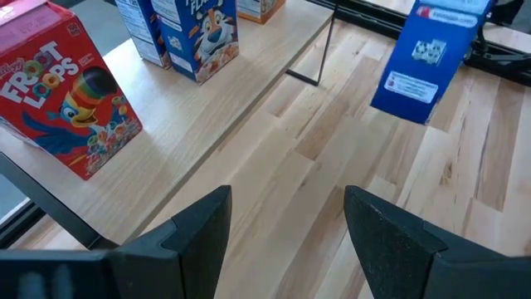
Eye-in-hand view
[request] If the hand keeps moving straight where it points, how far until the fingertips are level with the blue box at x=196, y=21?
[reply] approximately 18.0 centimetres
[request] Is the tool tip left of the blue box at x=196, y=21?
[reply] no
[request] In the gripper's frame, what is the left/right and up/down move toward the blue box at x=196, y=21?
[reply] left 7.7 centimetres / up 8.5 centimetres
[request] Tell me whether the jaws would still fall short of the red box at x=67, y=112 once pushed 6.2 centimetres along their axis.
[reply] yes
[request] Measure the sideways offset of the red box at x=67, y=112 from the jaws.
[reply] left 15.7 centimetres
